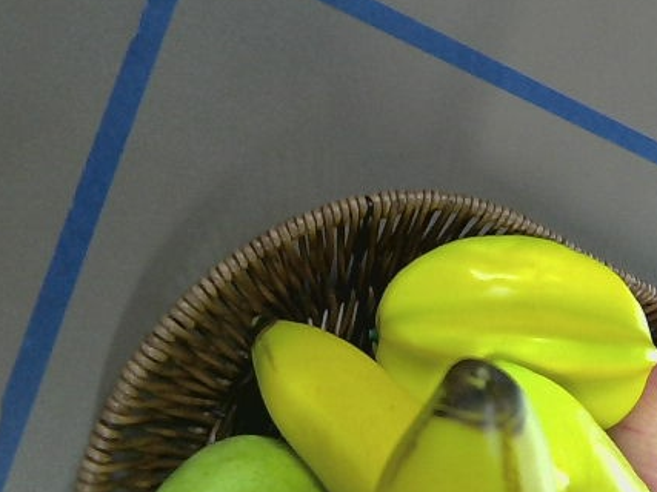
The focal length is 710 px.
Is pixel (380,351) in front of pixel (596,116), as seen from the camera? yes
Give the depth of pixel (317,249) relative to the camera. The depth is 0.252 m.
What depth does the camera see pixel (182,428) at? 0.248 m, roughly.
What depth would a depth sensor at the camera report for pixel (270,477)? The depth is 0.217 m.
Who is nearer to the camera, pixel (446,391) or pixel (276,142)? Closer: pixel (446,391)
